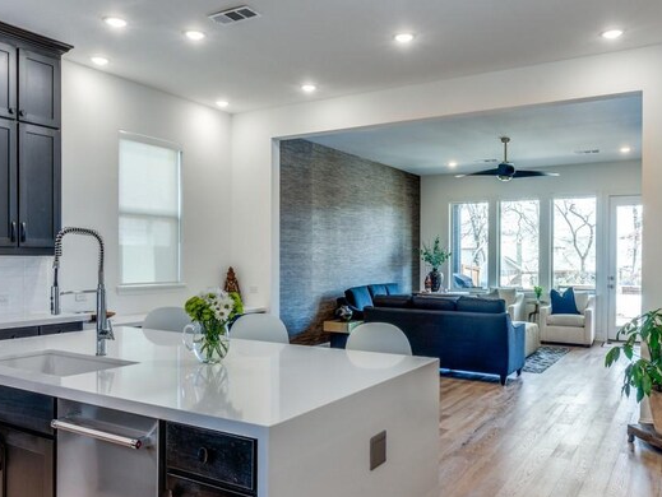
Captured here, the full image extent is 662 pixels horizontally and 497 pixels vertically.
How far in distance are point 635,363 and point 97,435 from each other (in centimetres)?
347

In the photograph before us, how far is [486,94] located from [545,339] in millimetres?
4867

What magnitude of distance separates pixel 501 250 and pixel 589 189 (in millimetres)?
1766

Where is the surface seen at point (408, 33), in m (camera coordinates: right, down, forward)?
(0.56, -1.55, 4.06)

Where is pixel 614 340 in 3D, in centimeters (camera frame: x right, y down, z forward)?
(444, 145, 856)

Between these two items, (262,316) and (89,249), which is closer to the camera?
(262,316)

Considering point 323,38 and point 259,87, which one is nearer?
point 323,38

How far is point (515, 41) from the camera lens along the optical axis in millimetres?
4150

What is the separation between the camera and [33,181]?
14.1ft

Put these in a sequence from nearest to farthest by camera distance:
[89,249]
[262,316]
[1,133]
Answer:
[262,316] → [1,133] → [89,249]

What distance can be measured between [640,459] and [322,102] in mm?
4252

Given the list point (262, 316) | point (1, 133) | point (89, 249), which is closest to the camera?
point (262, 316)

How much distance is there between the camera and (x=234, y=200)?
6402 millimetres

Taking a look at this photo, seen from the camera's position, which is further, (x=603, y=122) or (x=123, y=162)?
(x=603, y=122)

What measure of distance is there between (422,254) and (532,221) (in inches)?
82.9

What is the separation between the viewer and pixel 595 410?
183 inches

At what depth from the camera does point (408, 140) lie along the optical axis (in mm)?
7404

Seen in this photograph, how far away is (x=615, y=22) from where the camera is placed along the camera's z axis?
148 inches

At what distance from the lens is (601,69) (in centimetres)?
438

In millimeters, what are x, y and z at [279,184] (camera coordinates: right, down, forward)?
(-583, -739, 6472)

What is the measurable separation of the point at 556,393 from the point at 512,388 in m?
0.42

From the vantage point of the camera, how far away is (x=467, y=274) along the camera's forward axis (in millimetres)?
10226

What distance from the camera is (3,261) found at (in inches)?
170
